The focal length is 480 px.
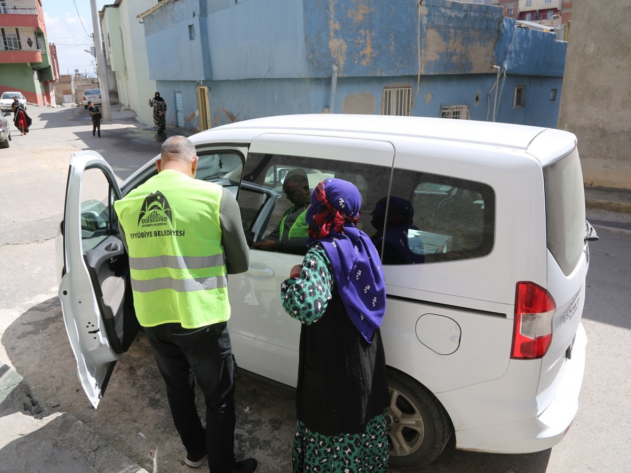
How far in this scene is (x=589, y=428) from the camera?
3.16m

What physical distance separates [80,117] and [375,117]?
1244 inches

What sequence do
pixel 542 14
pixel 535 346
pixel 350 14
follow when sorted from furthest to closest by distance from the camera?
pixel 542 14
pixel 350 14
pixel 535 346

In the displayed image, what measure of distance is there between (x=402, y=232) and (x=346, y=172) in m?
0.45

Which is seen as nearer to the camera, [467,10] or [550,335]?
[550,335]

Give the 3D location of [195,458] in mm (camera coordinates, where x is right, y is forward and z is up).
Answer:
(-696, 2797, -1292)

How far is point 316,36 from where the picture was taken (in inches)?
411

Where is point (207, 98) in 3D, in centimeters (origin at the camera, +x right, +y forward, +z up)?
(-373, 1669, 479)

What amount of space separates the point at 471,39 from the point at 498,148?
12.3 m

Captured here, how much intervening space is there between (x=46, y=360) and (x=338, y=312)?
117 inches

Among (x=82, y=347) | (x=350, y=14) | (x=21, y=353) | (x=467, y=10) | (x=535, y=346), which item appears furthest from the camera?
(x=467, y=10)

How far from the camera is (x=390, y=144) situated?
2490 mm

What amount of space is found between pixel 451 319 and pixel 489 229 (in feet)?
1.51

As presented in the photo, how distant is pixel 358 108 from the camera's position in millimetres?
11575

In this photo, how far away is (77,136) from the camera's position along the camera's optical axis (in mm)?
20046

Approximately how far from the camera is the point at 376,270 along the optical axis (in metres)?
2.26

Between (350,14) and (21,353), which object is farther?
(350,14)

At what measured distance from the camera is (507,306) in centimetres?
219

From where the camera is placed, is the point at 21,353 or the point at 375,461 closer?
the point at 375,461

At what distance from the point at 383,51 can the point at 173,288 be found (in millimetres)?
10262

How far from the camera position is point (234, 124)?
343 centimetres

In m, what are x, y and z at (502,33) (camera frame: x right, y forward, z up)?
(5.34, 13.85, 5.79)

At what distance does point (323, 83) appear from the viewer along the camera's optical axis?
1094 centimetres
